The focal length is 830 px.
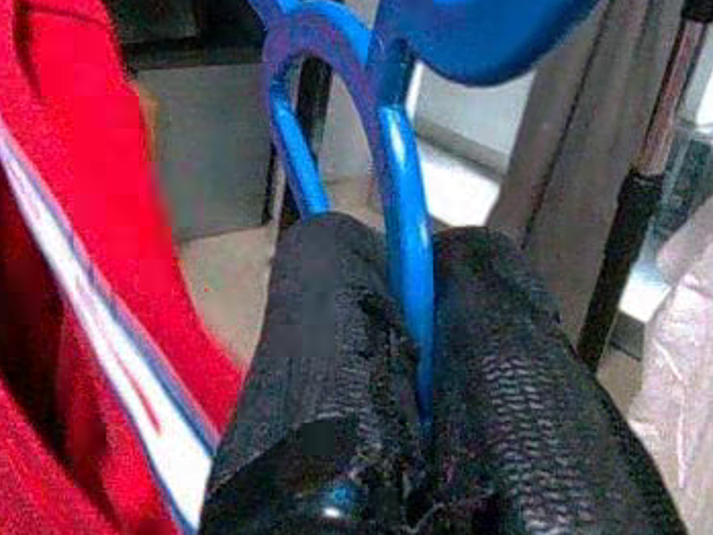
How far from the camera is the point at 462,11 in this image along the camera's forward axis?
6.6cm

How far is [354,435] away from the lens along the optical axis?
62mm

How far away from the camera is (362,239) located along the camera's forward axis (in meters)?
0.089

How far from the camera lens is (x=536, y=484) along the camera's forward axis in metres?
0.059

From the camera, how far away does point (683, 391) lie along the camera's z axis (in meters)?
0.674

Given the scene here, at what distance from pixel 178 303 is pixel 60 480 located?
37mm

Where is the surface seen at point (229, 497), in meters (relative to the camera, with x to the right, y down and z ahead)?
(-0.010, 0.017, 0.063)

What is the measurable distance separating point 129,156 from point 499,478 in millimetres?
134

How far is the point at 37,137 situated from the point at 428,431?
11.2cm

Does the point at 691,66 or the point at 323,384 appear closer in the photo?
the point at 323,384

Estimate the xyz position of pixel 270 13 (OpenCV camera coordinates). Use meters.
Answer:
(-0.013, -0.040, 0.125)

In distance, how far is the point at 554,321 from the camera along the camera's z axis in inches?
3.00

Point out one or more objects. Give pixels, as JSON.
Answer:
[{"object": "blue hanger", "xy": [401, 215]}]

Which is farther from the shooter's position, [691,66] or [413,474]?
[691,66]

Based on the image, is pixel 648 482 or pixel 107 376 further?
pixel 107 376

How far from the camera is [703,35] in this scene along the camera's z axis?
1.892 ft

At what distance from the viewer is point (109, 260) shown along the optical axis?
0.142 meters
